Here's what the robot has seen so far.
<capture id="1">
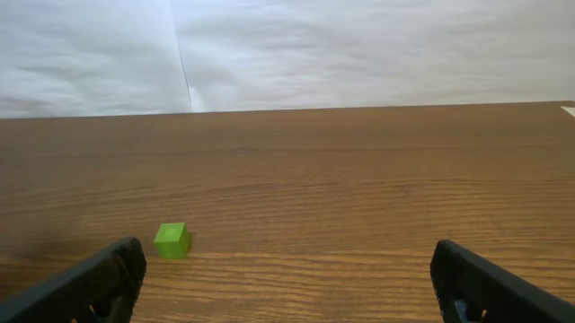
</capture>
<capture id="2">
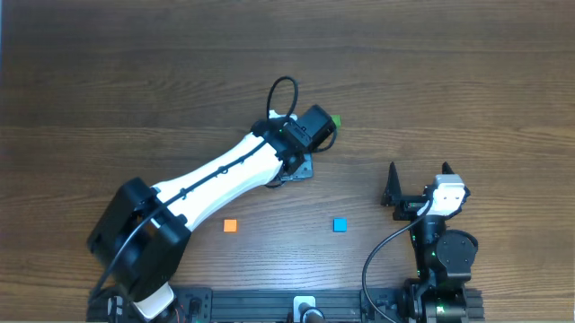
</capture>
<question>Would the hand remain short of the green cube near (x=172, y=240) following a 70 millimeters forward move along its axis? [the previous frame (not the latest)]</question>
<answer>Yes.</answer>
